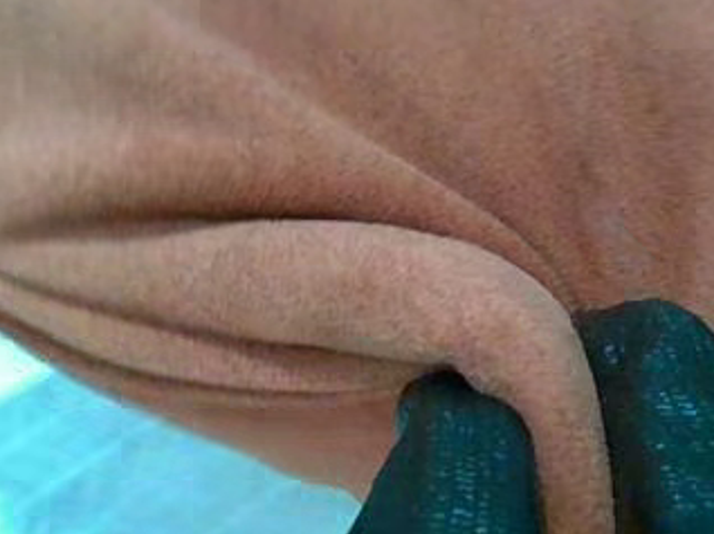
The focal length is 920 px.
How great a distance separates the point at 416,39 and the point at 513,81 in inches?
0.45

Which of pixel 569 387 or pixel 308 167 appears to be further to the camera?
pixel 308 167

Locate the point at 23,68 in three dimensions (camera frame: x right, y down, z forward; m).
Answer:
(-0.037, -0.022, 0.108)

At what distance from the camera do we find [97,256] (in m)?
0.101

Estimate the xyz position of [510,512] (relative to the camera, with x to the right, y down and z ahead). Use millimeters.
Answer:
(11, 17, 61)

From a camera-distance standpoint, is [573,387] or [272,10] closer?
[573,387]

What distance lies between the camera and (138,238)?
0.327 ft

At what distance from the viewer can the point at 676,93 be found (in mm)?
95

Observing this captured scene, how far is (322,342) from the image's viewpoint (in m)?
0.086

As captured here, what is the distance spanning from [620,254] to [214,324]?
1.69 inches

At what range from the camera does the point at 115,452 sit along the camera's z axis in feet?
1.314

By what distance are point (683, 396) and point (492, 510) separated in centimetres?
1.8

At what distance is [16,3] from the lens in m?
0.109

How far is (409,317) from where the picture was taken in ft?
0.254

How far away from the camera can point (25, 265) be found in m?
0.105

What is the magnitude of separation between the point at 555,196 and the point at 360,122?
23mm

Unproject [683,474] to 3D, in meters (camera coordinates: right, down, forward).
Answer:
(0.022, 0.014, 0.060)

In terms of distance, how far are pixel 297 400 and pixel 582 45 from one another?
4.9cm

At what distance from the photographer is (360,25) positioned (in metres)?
0.101

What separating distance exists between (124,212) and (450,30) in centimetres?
4.0

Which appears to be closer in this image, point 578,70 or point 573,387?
point 573,387
